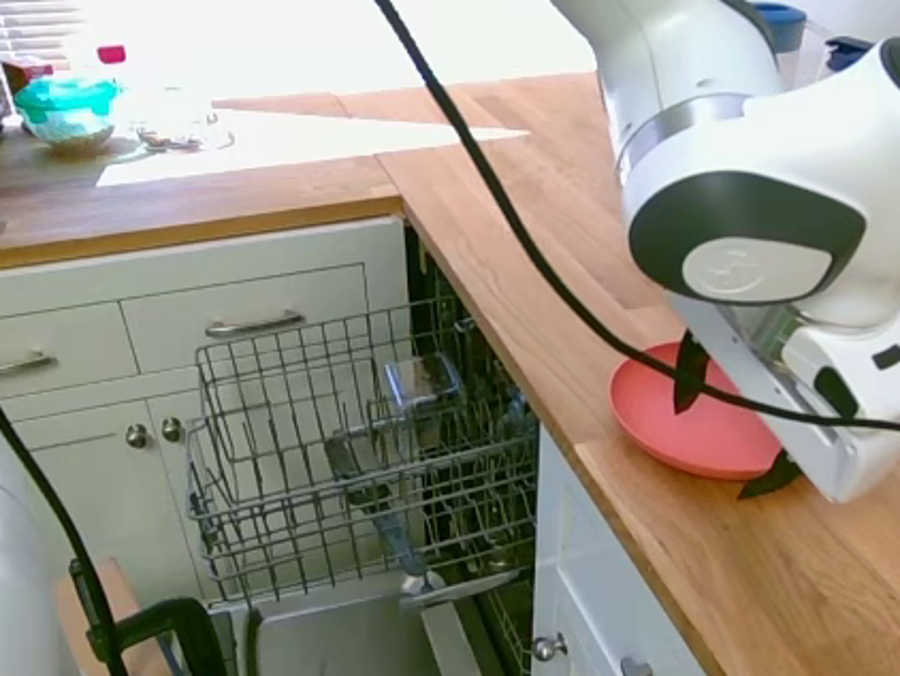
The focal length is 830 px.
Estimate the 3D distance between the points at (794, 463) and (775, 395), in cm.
5.3
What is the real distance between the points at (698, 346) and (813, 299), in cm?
16.2
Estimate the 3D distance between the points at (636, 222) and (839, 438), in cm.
20.2
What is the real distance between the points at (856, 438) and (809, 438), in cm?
4.8
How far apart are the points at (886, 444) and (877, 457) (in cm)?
0.9
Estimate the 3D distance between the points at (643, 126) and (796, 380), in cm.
20.1
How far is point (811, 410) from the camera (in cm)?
51.4
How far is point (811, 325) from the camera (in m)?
0.46
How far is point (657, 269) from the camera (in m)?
0.41
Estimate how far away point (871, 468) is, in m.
0.48
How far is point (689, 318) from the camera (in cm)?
59.3
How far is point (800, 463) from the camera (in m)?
0.55
